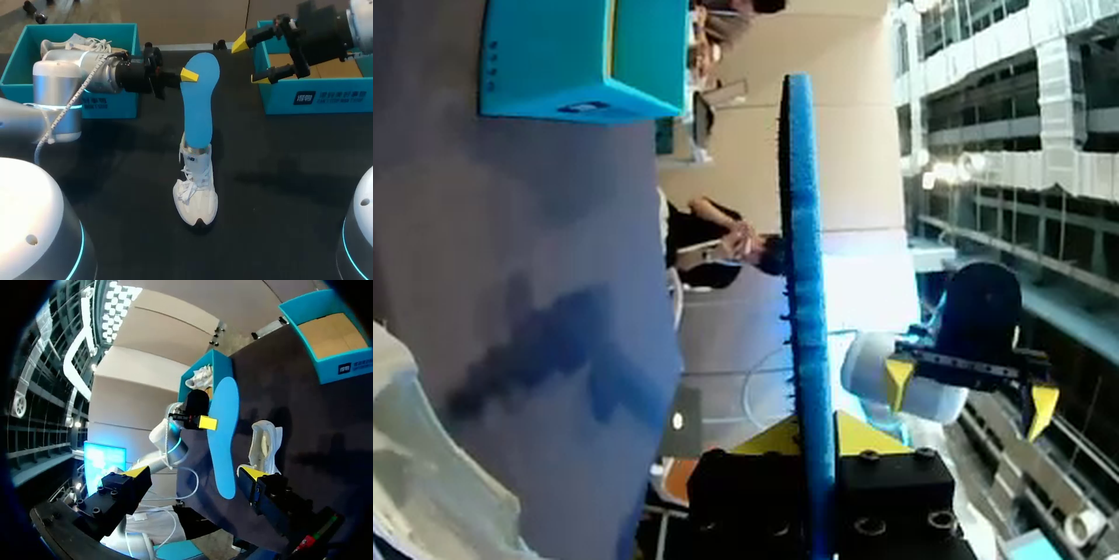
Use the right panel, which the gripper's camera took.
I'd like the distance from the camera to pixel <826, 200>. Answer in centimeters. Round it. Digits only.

230

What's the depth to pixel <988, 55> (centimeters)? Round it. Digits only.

364

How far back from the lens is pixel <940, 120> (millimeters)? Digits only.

5457

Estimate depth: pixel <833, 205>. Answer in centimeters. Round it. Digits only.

230

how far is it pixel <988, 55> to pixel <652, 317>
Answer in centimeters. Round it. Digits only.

506

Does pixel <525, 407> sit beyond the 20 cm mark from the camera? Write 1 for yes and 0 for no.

1

